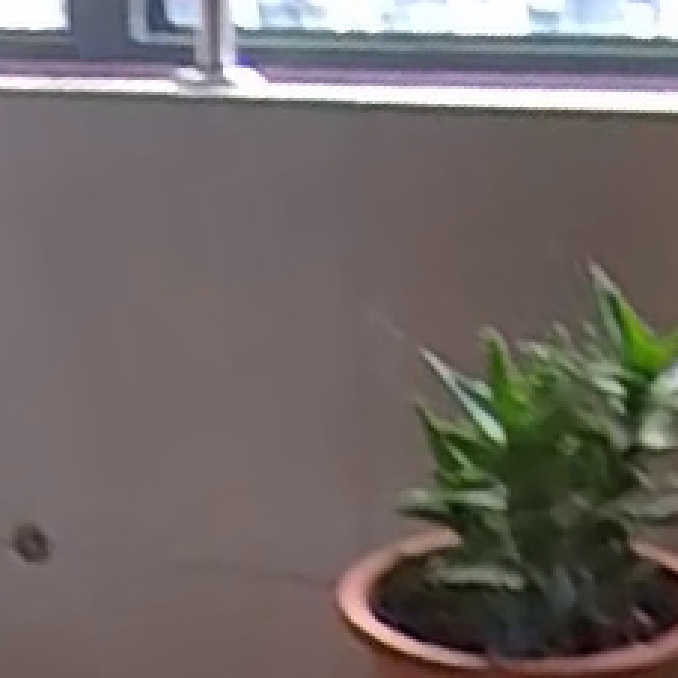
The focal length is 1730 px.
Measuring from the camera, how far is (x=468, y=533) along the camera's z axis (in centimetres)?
104.5

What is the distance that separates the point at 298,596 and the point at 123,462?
0.205 m

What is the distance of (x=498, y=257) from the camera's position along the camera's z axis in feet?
4.500

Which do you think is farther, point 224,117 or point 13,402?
point 13,402

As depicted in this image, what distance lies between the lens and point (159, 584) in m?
1.579

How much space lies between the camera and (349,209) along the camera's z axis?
4.610ft

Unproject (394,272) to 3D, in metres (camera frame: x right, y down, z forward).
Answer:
(0.045, -0.055, 1.427)

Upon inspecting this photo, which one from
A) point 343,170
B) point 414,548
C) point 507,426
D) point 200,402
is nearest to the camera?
point 507,426

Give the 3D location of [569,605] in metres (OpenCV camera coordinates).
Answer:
(0.132, 0.151, 0.994)

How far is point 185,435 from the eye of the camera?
1.567 m

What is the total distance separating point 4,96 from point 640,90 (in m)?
0.547

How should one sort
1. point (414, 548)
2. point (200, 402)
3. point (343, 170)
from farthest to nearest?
point (200, 402), point (343, 170), point (414, 548)

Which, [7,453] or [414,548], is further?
[7,453]

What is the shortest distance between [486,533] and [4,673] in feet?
2.472

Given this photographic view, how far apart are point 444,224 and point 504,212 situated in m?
0.051

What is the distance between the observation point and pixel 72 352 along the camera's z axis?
1.596 meters

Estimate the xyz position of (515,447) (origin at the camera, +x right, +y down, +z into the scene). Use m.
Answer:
(0.103, 0.063, 1.010)

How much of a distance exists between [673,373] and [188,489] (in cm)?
60.7

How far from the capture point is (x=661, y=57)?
1371 mm

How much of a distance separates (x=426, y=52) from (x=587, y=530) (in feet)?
1.820

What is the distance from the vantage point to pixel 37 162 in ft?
5.016

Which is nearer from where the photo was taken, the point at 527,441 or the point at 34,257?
the point at 527,441

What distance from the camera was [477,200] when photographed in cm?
135.0
